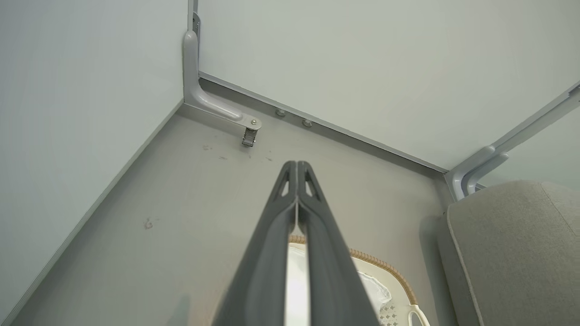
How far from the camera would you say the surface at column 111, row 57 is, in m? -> About 0.279 meters from the camera.
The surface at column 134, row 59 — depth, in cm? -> 32.5 centimeters, roughly.
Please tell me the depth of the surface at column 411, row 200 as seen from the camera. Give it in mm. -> Roughly 755 millimeters.
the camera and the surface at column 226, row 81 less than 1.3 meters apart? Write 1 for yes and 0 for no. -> 1
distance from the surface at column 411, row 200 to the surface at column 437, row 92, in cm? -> It's about 36.7 centimeters.
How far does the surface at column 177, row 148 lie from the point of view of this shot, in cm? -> Maybe 56.6 centimeters.
